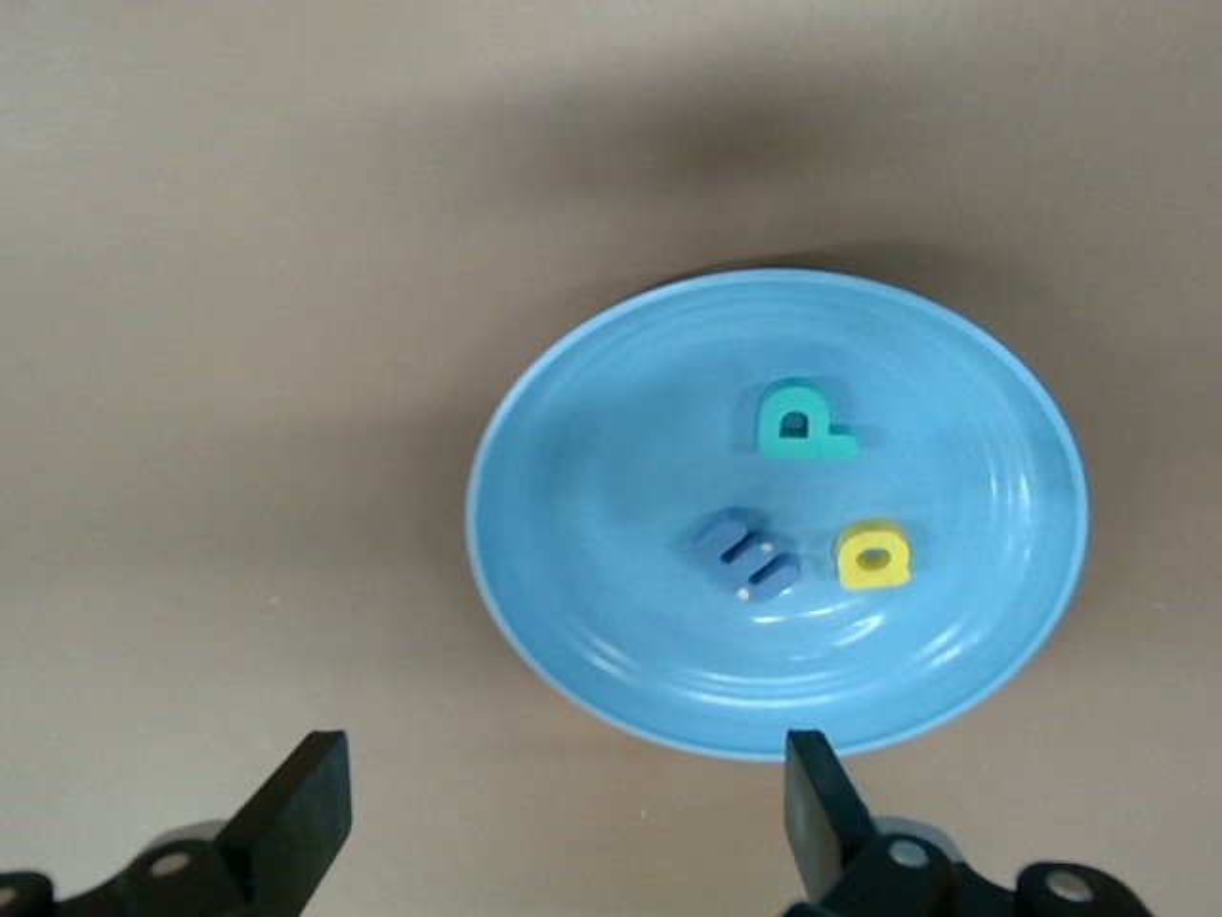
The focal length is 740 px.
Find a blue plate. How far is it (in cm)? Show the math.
Position in the image: (617, 447)
Opposite edges: (468, 514), (1087, 514)
Apparent size = 1087 − 468 = 619 px
Actual size ≈ 19.1 cm
Depth = focal length × actual size ÷ apparent size = 740 × 19.1 ÷ 619 = 22.8 cm
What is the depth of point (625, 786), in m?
0.356
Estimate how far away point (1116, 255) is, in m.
0.207
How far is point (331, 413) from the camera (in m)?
0.267
